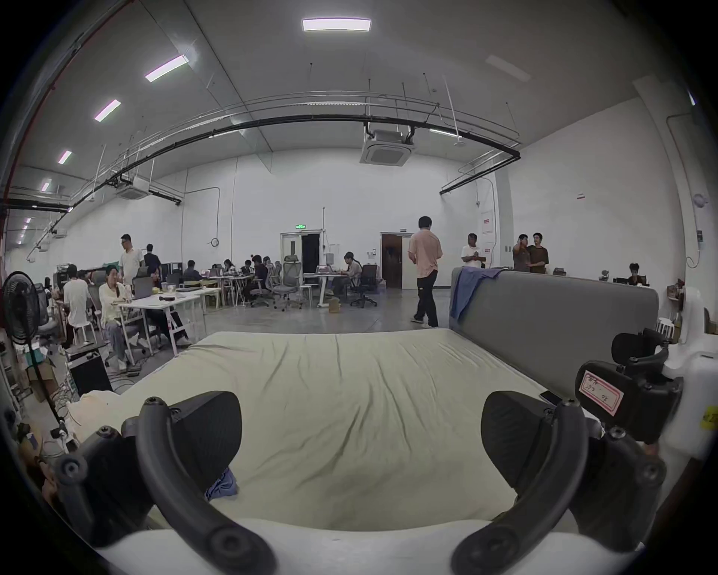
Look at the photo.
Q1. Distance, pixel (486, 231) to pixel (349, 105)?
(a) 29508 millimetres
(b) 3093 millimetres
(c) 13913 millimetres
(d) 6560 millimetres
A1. d

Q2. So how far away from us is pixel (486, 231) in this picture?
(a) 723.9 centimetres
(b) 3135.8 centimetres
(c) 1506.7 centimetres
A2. a

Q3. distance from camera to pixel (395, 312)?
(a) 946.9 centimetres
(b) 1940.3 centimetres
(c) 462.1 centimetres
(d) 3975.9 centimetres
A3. c

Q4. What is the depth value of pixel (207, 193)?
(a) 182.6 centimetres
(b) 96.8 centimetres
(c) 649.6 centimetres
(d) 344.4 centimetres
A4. c

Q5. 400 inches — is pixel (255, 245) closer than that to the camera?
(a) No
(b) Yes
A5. b

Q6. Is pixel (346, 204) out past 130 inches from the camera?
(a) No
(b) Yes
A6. b

